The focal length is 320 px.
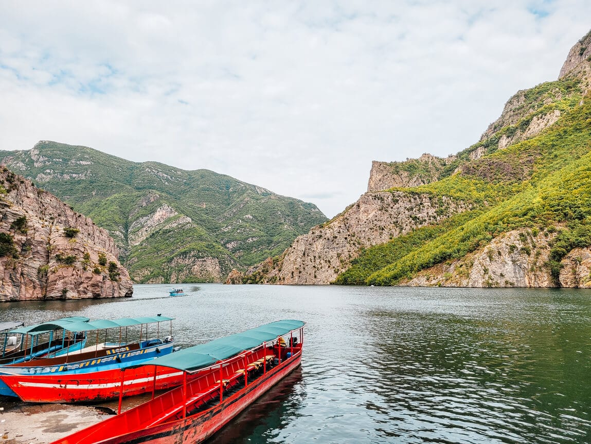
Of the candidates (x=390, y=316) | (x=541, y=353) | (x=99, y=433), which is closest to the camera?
(x=99, y=433)

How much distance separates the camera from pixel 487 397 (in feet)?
74.3

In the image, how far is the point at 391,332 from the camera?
47223 mm

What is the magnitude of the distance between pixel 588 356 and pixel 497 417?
1918 cm

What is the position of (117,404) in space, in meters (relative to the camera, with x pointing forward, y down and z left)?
(23.79, 13.58, 13.19)

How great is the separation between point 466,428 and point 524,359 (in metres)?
17.6

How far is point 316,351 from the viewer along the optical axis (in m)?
38.4

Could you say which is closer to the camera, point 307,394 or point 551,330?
point 307,394

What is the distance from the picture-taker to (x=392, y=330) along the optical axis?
48.3 m

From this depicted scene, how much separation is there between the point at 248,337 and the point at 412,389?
13.5 meters

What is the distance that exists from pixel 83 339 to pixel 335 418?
32.7m

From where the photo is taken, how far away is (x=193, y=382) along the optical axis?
2221 cm

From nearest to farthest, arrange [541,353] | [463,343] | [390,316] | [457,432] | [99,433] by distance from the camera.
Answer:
[99,433] < [457,432] < [541,353] < [463,343] < [390,316]

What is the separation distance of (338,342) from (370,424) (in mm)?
23203

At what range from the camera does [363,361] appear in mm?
33266

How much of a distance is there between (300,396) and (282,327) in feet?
28.2

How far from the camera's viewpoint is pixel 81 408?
74.6ft

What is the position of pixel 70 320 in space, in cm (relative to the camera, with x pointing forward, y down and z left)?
(3574, 1100, 2506)

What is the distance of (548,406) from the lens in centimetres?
2076

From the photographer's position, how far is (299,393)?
83.9 ft

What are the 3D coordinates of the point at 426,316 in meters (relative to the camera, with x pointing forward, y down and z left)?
(60.90, 17.98, -24.89)

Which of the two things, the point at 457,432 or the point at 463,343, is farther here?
the point at 463,343

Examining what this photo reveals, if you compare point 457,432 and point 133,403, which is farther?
point 133,403
